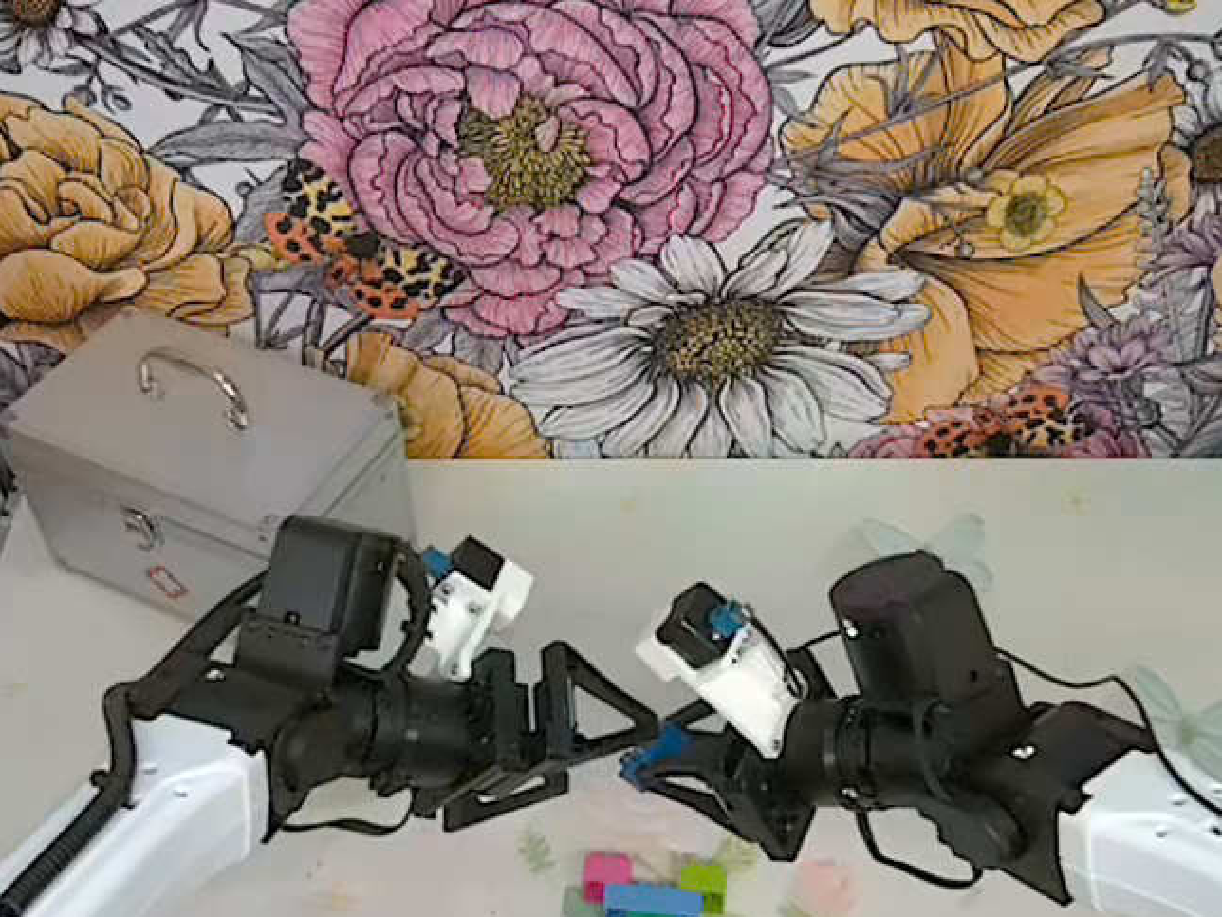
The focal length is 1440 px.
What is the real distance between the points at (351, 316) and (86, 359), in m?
0.205
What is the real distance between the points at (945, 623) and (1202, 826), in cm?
14.5
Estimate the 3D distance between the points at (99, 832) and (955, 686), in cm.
37.6
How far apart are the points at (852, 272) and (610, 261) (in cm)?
18.9
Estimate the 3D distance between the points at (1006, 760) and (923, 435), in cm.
66.4
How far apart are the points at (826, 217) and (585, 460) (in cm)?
31.7
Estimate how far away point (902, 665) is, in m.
0.680
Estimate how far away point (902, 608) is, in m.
0.663
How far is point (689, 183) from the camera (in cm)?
105.9
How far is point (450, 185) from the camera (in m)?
1.058
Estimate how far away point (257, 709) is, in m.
0.629
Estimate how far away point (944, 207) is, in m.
1.076
